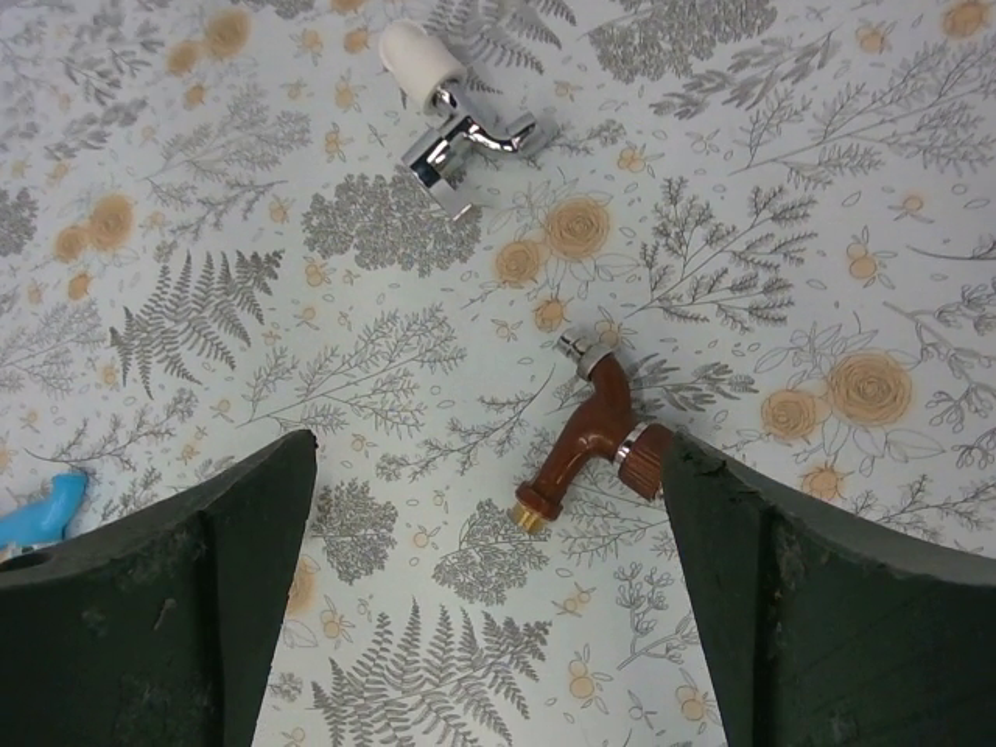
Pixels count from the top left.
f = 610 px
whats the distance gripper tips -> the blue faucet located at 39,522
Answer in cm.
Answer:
42.4 centimetres
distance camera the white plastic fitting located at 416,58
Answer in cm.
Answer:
36.8 centimetres
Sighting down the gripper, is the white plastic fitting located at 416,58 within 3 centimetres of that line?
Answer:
No
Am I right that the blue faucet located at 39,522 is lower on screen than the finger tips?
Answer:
Yes
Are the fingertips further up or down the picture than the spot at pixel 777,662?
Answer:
Up
